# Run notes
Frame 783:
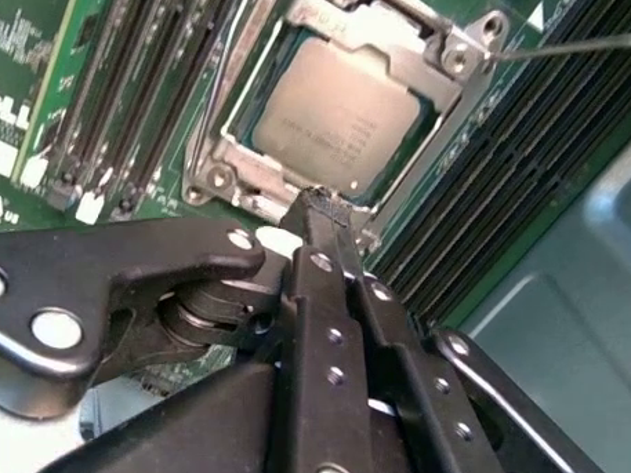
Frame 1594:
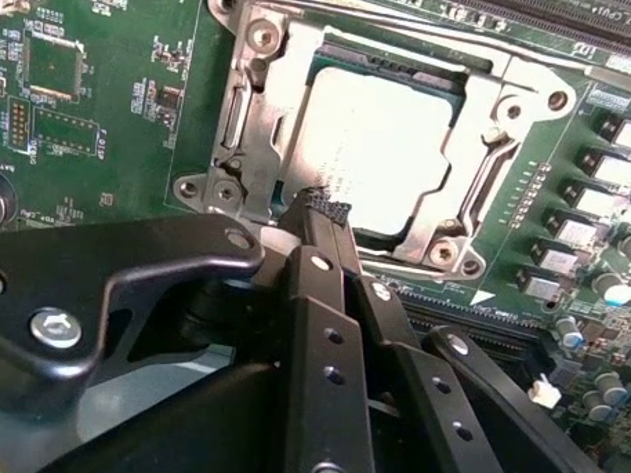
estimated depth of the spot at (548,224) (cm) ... 17.2
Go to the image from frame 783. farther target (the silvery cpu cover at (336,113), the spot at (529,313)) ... spot at (529,313)
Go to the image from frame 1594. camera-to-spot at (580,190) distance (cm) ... 16.2
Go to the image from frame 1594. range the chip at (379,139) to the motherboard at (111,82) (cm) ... 7.8
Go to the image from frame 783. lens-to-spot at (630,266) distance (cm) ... 17.0
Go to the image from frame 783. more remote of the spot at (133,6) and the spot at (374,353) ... spot at (133,6)
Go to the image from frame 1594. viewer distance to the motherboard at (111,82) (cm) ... 15.5
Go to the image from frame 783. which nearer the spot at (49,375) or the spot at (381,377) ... spot at (49,375)
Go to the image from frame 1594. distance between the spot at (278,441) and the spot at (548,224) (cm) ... 13.1
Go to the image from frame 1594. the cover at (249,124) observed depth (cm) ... 15.4
